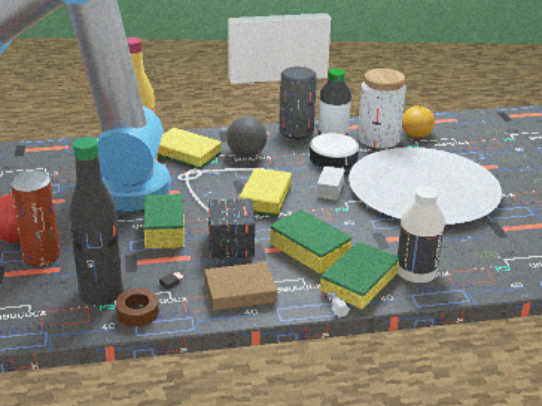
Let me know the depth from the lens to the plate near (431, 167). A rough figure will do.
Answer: Around 1.4m
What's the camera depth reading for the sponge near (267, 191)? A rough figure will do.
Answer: Around 1.3m
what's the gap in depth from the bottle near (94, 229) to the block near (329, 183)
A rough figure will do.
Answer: Around 0.3m
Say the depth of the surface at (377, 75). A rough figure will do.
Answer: Around 1.4m
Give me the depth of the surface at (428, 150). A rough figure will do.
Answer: Around 1.4m
